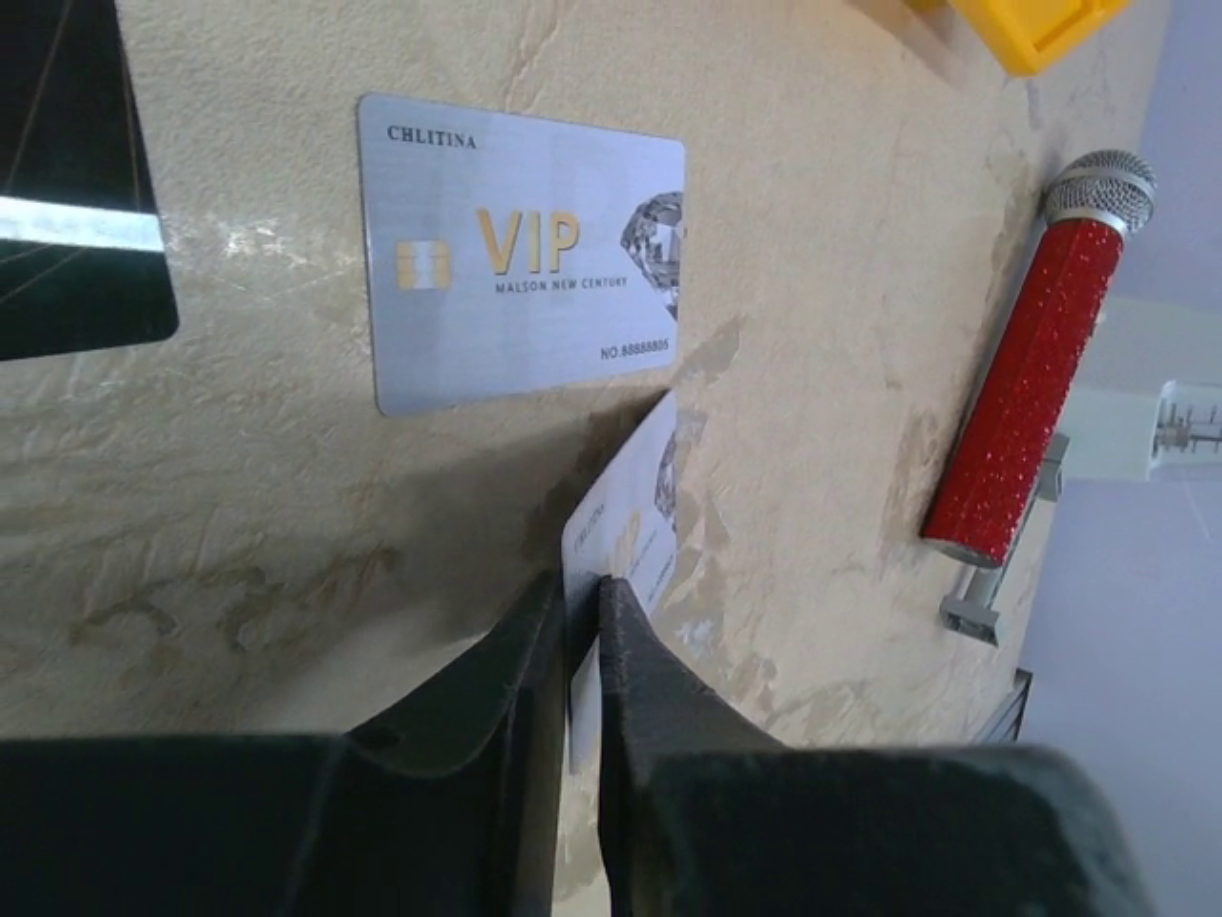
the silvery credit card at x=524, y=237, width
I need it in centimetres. The width across the silvery credit card at x=524, y=237 works out to 5.4 cm.
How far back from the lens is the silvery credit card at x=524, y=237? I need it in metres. The estimated depth of the silvery credit card at x=524, y=237 from the camera is 0.149 m.
